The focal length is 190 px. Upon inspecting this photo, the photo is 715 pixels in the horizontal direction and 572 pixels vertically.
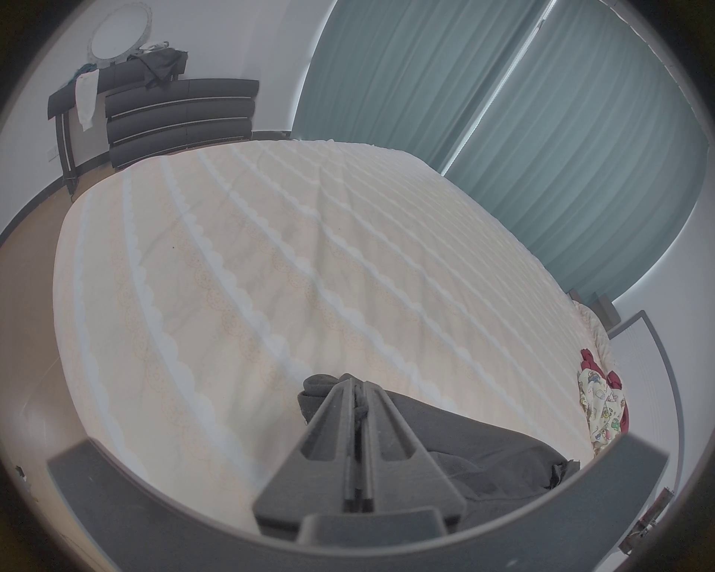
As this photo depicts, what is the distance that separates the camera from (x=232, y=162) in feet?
0.97

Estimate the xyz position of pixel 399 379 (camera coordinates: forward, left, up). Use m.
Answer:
(0.176, -0.041, -0.091)

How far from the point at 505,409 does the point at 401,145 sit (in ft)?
5.48

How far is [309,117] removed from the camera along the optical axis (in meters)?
1.49

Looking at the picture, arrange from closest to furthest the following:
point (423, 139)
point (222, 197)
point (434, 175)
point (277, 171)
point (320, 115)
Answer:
point (222, 197)
point (277, 171)
point (434, 175)
point (423, 139)
point (320, 115)

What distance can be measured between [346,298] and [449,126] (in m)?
1.53

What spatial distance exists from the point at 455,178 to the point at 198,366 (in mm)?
1612

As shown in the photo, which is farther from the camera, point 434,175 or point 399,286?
point 434,175

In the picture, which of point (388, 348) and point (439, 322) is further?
point (439, 322)

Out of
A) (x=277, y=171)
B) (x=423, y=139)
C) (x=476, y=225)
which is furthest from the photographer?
(x=423, y=139)

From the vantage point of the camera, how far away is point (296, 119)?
5.096ft

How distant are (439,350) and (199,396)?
0.792ft

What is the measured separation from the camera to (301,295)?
0.627ft

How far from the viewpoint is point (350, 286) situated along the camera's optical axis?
8.77 inches

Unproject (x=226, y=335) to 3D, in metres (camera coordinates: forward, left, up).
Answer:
(0.139, 0.108, -0.041)

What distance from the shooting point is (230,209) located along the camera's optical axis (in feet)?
0.73

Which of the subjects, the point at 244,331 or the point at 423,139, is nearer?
the point at 244,331

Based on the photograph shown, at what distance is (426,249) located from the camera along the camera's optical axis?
34.8cm

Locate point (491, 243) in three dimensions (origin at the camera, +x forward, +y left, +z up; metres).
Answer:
(0.577, -0.464, 0.146)

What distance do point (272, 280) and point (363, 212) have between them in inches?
8.66

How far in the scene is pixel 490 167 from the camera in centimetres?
102.6

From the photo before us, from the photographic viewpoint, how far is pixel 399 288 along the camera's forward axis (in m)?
0.25

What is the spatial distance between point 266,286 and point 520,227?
163.2 centimetres
